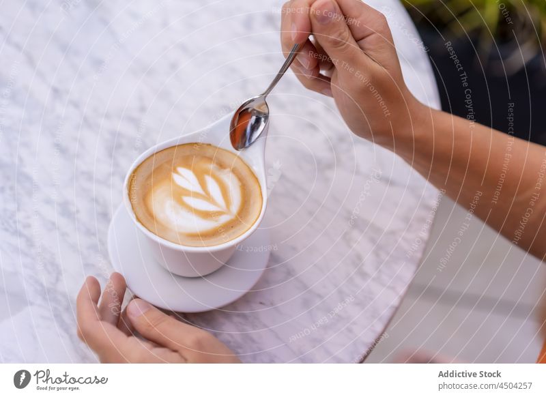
Set the gripper width for the latte coffee: how wide is it? I need it in cm.

8.9 cm

Can the hand, opened 4 cm, get around the white ceramic cup? (yes/no)

no

Can you estimate how long the white saucer is? I need it in cm.

10.2 cm

